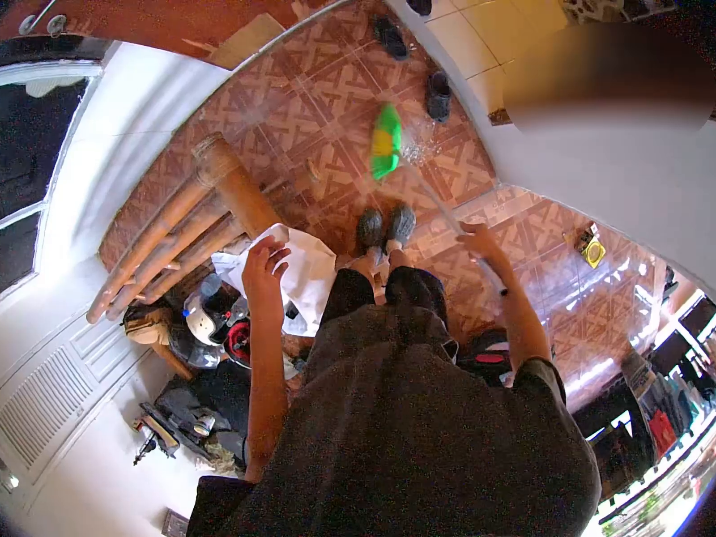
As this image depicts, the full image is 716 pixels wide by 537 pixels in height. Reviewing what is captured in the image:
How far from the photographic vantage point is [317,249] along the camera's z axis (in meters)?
0.806

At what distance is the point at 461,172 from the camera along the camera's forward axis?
1.160 metres

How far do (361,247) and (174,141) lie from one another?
4.037 feet

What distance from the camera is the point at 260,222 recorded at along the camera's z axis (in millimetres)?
730

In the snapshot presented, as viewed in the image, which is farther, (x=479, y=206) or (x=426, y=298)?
(x=479, y=206)

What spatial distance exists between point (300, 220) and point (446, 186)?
0.722m

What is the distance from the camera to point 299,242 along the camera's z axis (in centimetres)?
80.3

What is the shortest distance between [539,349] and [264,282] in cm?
47.8

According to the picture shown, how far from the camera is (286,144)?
117.7 cm

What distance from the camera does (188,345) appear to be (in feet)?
4.326

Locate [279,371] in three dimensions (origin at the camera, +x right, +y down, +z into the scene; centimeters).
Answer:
(-12.6, 16.9, 41.5)

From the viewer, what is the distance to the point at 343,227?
4.325 ft

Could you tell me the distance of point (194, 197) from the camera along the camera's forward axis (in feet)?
2.362

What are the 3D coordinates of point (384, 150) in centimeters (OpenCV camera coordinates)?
(12.2, -52.8, 115.2)

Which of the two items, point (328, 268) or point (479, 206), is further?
point (479, 206)

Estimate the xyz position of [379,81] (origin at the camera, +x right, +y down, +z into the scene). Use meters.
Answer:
(0.105, -0.834, 1.022)

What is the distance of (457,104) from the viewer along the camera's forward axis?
1.035 meters

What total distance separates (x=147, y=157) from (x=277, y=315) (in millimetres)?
1459

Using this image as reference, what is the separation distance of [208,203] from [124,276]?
560 millimetres

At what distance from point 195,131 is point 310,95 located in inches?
25.85
